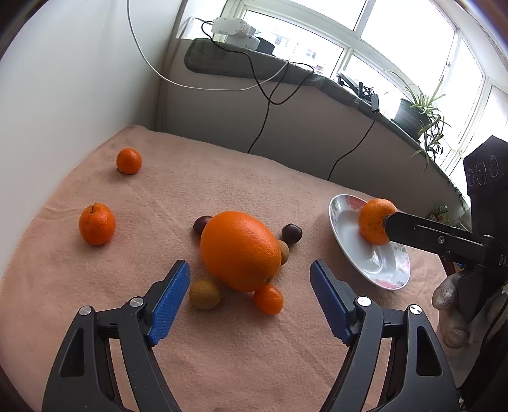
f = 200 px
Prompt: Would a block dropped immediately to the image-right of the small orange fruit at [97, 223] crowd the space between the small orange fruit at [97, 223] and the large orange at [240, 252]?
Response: yes

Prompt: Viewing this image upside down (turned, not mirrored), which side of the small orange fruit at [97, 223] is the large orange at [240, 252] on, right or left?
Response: left

